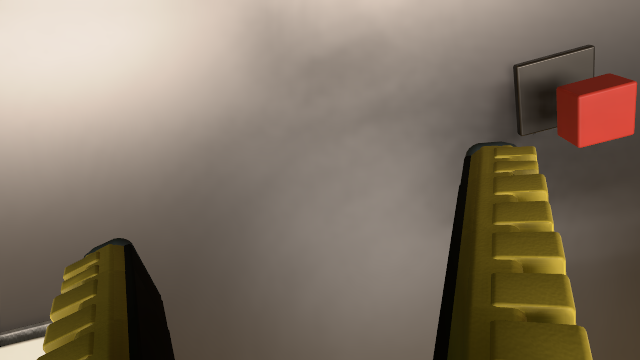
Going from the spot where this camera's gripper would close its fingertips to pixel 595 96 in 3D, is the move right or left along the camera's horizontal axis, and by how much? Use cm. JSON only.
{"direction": "right", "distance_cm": 18.3}

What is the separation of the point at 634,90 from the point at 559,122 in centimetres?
4.7

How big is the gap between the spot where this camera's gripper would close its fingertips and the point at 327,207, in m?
0.243

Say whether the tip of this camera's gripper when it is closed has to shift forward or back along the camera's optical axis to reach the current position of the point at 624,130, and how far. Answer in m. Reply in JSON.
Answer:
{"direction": "forward", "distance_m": 0.145}

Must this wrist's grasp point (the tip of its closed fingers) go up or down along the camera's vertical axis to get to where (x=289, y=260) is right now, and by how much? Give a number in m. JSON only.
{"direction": "down", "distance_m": 0.061}

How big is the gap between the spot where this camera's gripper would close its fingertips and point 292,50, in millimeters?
216

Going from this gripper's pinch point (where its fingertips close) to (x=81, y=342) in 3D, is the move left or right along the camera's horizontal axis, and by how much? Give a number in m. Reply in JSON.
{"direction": "left", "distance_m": 0.046}

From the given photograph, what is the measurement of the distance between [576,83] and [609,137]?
0.043m

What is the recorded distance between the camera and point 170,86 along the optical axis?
33.0 centimetres

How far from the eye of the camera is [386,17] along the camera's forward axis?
314mm

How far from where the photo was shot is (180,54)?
0.320m

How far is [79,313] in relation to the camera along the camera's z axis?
0.102 meters

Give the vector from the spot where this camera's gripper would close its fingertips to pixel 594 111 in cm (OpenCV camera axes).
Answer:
(18.6, -6.1, 13.9)

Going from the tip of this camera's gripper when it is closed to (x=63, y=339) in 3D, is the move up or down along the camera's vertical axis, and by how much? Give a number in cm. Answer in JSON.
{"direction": "down", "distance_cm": 2.0}

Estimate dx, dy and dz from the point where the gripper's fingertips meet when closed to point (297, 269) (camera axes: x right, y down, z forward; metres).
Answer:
(-0.016, 0.070, 0.271)

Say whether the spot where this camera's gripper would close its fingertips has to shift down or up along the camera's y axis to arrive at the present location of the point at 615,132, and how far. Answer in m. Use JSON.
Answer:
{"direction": "up", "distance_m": 0.048}

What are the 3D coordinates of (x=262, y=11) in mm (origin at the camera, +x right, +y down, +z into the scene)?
(-42, -123, 310)

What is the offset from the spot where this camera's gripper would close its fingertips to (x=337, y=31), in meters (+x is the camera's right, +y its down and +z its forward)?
(0.018, -0.127, 0.178)

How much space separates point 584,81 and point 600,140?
42 mm

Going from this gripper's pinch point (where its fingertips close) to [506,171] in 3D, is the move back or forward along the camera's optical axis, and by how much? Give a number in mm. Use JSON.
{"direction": "back", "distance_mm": 31}
